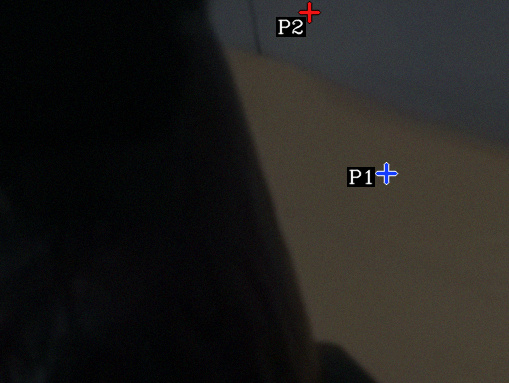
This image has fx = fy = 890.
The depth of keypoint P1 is 50.2 cm.
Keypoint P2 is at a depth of 60.4 cm.
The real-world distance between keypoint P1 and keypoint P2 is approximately 15.4 cm.
